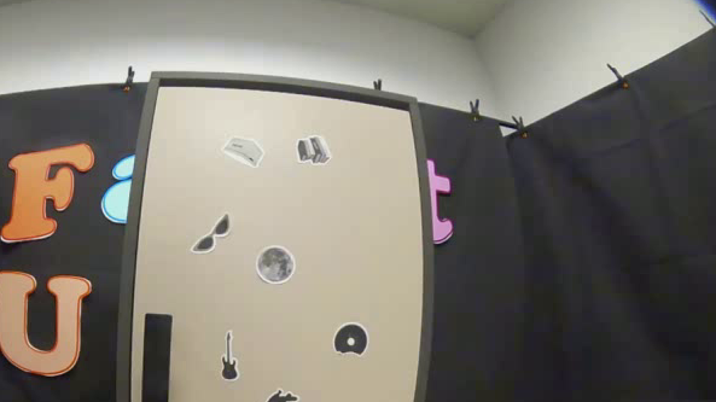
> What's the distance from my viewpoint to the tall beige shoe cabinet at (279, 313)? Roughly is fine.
~43 cm.
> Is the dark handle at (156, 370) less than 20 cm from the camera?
No.
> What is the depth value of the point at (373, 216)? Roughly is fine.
~51 cm.
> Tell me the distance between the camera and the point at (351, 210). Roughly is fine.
~50 cm.
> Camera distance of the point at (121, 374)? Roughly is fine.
~34 cm.
